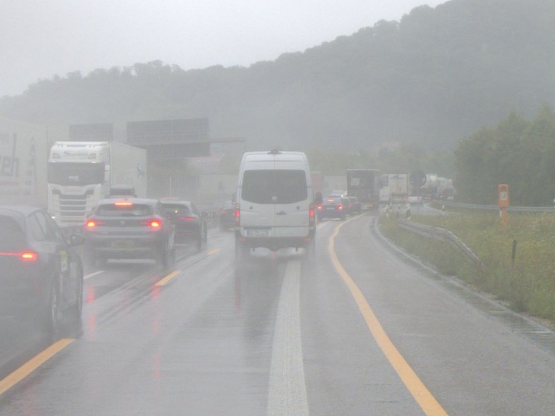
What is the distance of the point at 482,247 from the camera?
2075cm

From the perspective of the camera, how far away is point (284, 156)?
146ft

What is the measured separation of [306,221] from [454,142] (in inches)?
930

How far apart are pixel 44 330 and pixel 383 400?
3936 millimetres

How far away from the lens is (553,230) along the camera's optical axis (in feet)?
67.5

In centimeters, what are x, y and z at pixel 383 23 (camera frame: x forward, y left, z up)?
(2075, -119, 205)

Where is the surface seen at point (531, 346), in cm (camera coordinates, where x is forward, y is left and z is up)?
(2060, -282, -153)

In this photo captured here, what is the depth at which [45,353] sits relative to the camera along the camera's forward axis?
63.3ft

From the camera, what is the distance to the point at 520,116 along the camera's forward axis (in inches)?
815

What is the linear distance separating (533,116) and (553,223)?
1.21 m

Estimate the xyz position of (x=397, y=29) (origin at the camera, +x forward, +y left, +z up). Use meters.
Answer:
(20.72, -1.34, 1.98)

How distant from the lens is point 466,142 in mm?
20698

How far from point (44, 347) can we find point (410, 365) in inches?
161

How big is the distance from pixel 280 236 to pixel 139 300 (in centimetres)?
602

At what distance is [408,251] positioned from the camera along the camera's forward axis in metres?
20.8

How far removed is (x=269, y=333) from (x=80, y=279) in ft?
81.9

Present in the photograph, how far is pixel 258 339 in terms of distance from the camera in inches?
1737

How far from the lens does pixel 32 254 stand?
19404 mm
